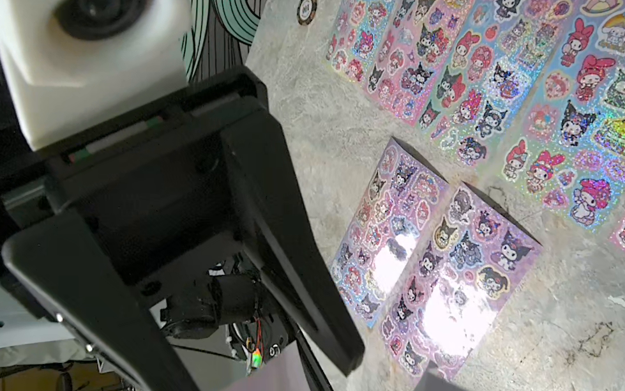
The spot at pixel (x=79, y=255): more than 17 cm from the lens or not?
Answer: no
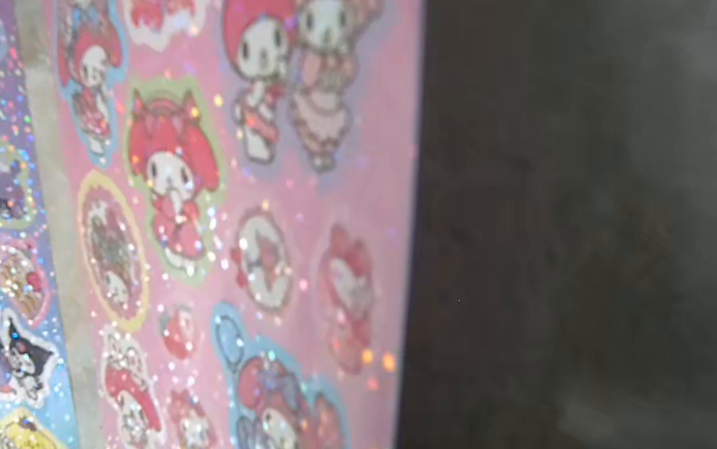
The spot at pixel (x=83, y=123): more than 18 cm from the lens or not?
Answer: no
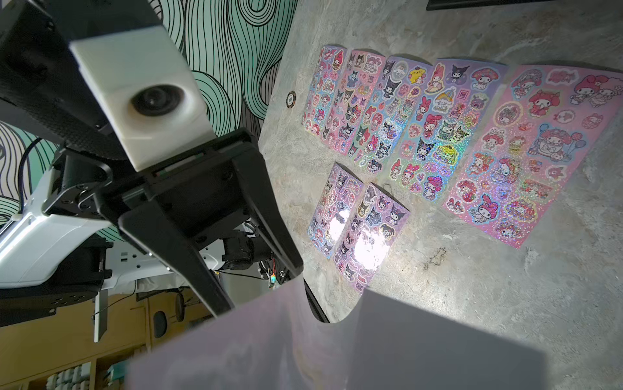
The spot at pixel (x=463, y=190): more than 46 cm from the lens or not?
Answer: no
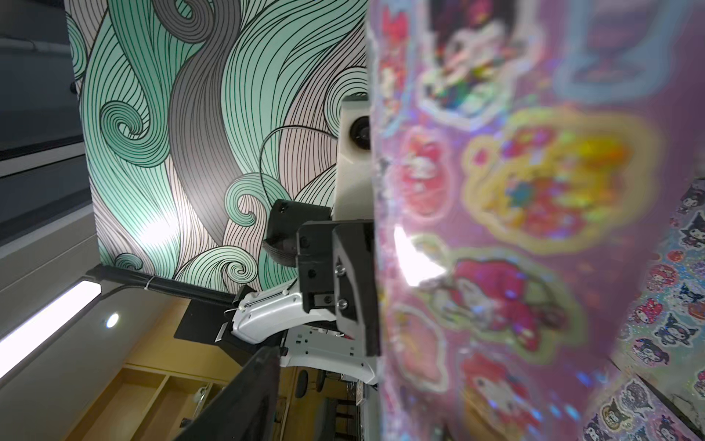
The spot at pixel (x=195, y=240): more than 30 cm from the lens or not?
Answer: yes
